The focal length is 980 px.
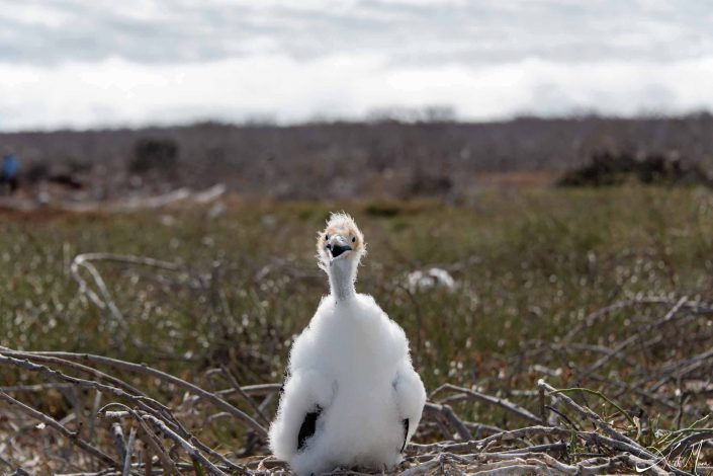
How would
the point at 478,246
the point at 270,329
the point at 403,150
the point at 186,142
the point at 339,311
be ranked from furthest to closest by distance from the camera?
the point at 186,142, the point at 403,150, the point at 478,246, the point at 270,329, the point at 339,311

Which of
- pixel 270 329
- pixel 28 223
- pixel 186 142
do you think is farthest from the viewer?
pixel 186 142

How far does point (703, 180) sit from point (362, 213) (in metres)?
6.56

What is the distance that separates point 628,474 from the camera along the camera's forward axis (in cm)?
247

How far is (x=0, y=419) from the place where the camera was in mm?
4133

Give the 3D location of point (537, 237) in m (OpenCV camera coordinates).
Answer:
(1.62, 0.00, 8.79)

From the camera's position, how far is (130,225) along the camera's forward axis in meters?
12.7

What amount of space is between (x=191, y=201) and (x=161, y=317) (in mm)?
14894

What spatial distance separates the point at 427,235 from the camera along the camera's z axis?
35.4ft

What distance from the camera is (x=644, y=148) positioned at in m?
23.5

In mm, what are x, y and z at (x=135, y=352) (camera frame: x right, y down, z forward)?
(-1218, 631, 5391)

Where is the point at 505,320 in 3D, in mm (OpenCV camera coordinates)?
(848, 470, 5590)

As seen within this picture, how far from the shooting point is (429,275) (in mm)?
6555

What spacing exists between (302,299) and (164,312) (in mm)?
957

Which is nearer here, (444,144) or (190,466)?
(190,466)

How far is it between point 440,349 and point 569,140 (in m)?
40.4

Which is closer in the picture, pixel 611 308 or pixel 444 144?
pixel 611 308

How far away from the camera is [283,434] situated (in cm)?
274

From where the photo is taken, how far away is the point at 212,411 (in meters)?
4.52

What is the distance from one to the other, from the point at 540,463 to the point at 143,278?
223 inches

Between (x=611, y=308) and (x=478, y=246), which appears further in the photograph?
(x=478, y=246)

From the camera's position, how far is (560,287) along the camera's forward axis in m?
6.37

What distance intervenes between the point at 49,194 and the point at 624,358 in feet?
73.2
